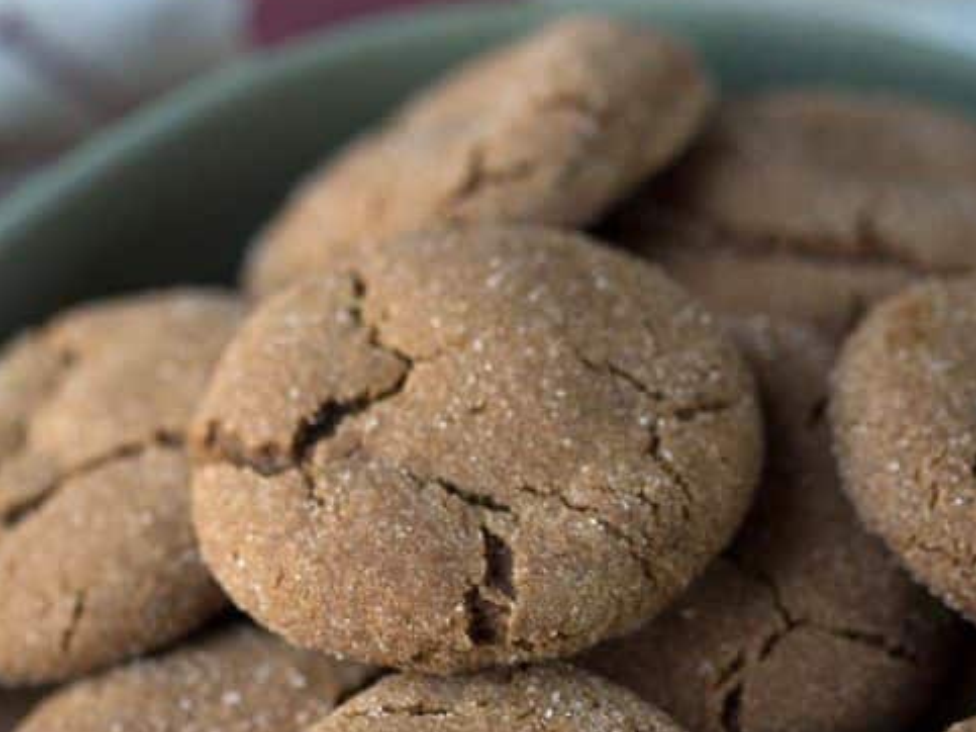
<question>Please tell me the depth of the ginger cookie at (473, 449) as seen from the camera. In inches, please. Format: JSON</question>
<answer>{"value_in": 14}</answer>
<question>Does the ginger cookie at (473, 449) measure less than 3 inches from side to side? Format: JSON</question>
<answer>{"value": true}</answer>
